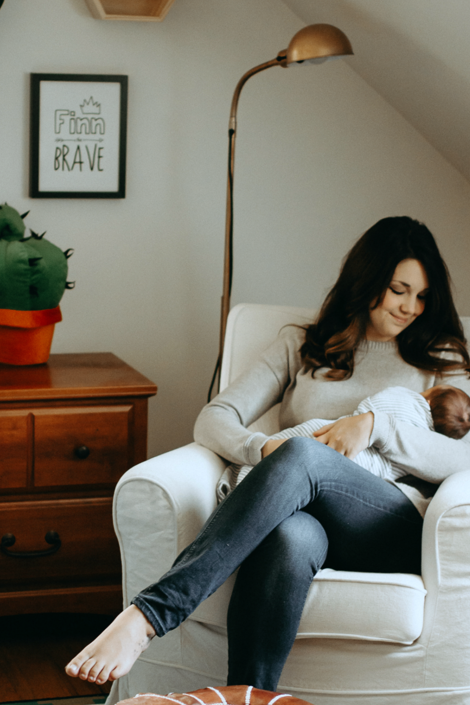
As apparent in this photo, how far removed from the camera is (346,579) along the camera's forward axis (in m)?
2.16

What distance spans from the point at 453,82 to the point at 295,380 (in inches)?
33.1

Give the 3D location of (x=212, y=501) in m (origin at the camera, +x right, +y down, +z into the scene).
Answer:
(-0.04, 0.30, 2.42)

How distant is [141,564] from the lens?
229cm

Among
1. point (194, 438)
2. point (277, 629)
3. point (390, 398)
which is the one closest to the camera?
point (277, 629)

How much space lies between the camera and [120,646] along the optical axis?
2.04m

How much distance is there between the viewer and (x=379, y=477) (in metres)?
2.43

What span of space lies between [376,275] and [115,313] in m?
0.92

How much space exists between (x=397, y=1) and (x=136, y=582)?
1414mm

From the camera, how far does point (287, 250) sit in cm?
339

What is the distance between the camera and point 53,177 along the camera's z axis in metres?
3.17

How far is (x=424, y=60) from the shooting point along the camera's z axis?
2.94 m

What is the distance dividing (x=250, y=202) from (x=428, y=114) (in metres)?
0.53

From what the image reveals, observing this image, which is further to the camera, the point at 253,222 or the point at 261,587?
the point at 253,222

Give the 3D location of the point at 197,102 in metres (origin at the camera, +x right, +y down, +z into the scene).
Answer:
(-0.10, -0.67, 3.27)

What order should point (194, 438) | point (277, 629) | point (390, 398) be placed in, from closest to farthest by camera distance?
point (277, 629), point (390, 398), point (194, 438)

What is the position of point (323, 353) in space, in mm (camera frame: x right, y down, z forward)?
(195, 2, 2671)

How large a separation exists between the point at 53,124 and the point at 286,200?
67 cm

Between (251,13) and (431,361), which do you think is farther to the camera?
(251,13)

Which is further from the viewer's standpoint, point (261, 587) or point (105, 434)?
point (105, 434)

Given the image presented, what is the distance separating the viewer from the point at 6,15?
3.09 meters

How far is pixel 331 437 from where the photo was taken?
2452 mm

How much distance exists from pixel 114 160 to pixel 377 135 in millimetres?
749
